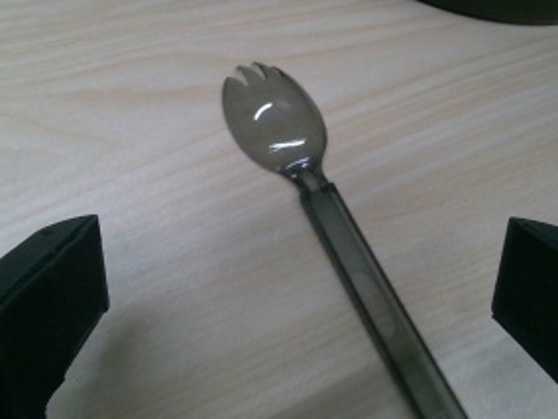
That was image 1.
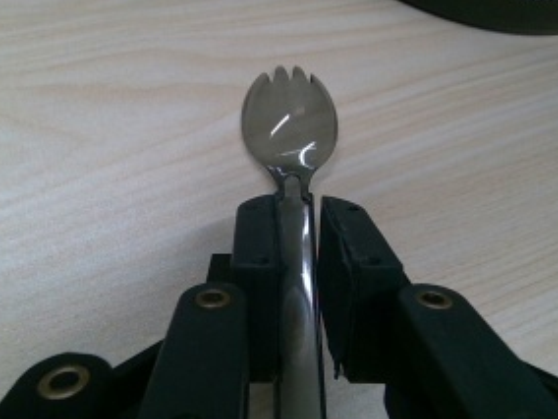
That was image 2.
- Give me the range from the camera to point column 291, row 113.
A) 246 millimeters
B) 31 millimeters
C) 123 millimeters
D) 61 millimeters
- C) 123 millimeters
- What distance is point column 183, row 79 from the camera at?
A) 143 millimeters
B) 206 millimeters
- A) 143 millimeters
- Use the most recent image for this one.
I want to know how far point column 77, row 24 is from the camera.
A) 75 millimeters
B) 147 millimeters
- B) 147 millimeters
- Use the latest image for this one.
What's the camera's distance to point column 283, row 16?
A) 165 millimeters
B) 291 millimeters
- A) 165 millimeters
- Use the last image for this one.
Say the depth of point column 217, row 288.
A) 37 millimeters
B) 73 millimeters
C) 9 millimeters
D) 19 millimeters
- B) 73 millimeters
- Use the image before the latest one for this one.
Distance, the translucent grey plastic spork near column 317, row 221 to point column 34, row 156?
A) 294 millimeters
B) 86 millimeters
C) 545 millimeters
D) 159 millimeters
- B) 86 millimeters
